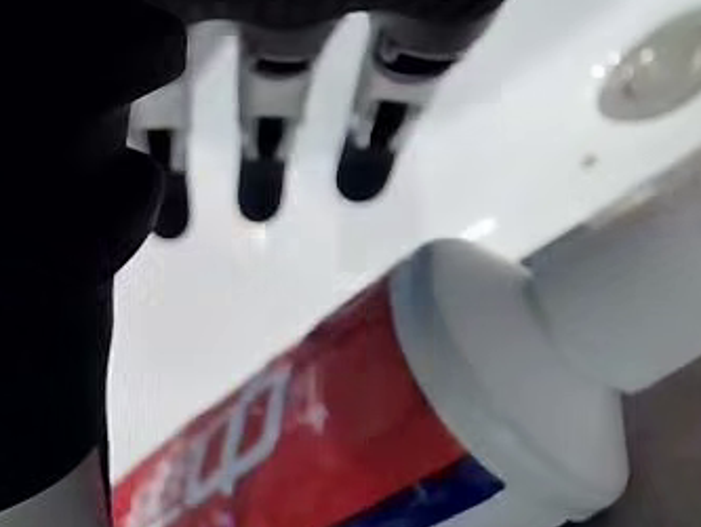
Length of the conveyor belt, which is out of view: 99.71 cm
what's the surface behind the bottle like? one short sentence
It's a shiny white surface with dark rounded slots in it.
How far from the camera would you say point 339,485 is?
4.8 inches.
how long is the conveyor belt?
99.71 cm
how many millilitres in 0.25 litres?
250 ml
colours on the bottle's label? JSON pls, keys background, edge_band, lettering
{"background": "red", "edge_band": "dark blue", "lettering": "white"}
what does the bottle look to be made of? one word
Plastic
